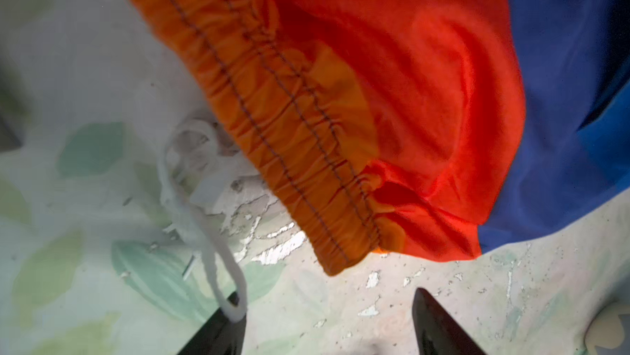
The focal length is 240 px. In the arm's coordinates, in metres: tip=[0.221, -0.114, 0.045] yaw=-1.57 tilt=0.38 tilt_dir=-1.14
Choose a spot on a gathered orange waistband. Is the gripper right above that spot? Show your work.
Gathered orange waistband: pixel (291, 137)
Where the gripper would land: (301, 239)
Gap right in the picture: about -0.006 m
Gap up in the picture: about 0.057 m
Picture right, in the arm's axes = (cos(yaw), sin(yaw)) = (cos(-1.57), sin(-1.57)) = (0.001, -1.000)
Picture up, in the arm's axes = (-sin(yaw), cos(yaw)) = (1.000, 0.001)
Move = gap right * picture right + gap up * picture up = -0.006 * (0.001, -1.000) + 0.057 * (1.000, 0.001) = (0.057, 0.006) m
Target = tip + move = (0.221, -0.114) + (0.057, 0.006) = (0.278, -0.108) m
Distance to move = sqrt(0.057^2 + 0.006^2) = 0.057 m
Lined up (within 0.02 m)? 0.057 >= 0.02, so no
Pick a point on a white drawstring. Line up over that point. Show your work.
White drawstring: pixel (203, 225)
Where the gripper would land: (301, 239)
Gap right in the picture: about -0.045 m
Gap up in the picture: about 0.019 m
Picture right, in the arm's axes = (cos(yaw), sin(yaw)) = (cos(-1.57), sin(-1.57)) = (0.001, -1.000)
Picture up, in the arm's axes = (-sin(yaw), cos(yaw)) = (1.000, 0.001)
Move = gap right * picture right + gap up * picture up = -0.045 * (0.001, -1.000) + 0.019 * (1.000, 0.001) = (0.019, 0.045) m
Target = tip + move = (0.221, -0.114) + (0.019, 0.045) = (0.240, -0.069) m
Distance to move = sqrt(0.019^2 + 0.045^2) = 0.049 m
Lined up to begin with (within 0.02 m)? 0.049 >= 0.02, so no
